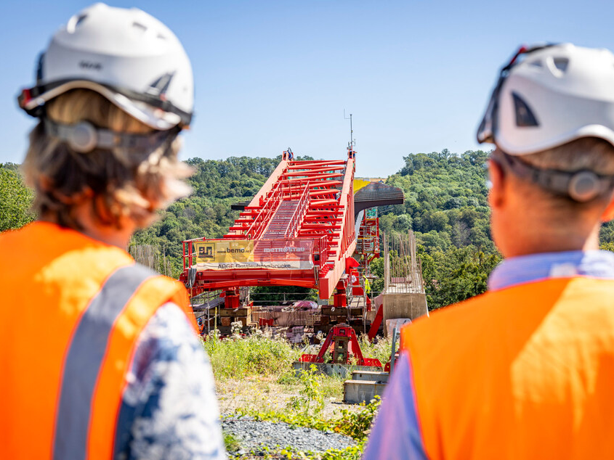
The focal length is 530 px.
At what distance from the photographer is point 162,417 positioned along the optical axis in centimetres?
105

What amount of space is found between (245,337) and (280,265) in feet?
7.40

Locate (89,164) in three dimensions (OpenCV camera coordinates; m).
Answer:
(-0.50, -0.15, 1.23)

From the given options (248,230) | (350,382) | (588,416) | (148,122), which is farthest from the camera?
(248,230)

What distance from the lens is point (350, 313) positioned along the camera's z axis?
19.3m

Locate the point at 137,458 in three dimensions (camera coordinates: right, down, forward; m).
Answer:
(-0.33, 0.45, 1.04)

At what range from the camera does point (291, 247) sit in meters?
15.4

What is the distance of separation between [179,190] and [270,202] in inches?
931

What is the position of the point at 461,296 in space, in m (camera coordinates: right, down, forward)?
(10.56, 4.54, 36.25)

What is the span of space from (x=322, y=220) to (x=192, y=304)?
6.95 m

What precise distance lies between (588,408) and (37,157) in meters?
1.34

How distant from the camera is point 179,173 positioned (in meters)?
1.36

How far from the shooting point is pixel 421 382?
43.1 inches

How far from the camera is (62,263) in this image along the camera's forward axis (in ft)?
3.70

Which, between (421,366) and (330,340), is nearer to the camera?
(421,366)

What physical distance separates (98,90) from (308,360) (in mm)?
12083

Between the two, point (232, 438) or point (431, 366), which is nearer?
point (431, 366)

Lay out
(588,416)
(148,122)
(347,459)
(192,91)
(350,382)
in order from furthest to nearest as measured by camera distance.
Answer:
(350,382) → (347,459) → (192,91) → (148,122) → (588,416)

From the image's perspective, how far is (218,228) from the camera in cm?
7632

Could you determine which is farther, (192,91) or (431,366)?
(192,91)

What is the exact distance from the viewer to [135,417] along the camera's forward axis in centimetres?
105

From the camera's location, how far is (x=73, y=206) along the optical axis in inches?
48.9

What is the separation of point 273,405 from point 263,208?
51.1ft
